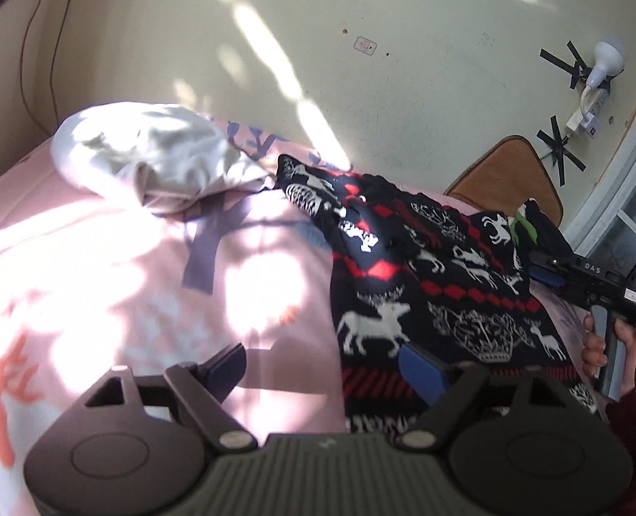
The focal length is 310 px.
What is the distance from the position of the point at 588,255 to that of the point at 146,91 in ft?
3.70

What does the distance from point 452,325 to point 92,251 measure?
0.31 m

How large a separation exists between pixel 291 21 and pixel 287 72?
0.288ft

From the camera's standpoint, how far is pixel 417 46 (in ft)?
1.30

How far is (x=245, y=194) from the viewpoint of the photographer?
31.9 cm

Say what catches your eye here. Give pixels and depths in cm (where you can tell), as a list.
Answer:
- pink floral bedsheet (111, 260): 19.2 cm
- white cloth (153, 160)

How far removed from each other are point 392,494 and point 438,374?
60 mm

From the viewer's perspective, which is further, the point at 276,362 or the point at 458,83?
the point at 458,83

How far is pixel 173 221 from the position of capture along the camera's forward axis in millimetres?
248

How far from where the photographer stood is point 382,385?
18.7cm

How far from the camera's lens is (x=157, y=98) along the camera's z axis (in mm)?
409

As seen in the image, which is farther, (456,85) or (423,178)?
(423,178)

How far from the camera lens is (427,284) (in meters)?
0.29

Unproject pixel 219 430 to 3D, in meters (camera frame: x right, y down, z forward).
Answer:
(-0.023, 0.040, 0.061)

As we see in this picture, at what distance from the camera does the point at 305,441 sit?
0.06 metres

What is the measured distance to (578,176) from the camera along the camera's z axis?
0.57 m

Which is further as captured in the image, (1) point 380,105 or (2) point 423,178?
(2) point 423,178

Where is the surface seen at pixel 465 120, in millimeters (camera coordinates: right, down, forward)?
(272, -260, 490)
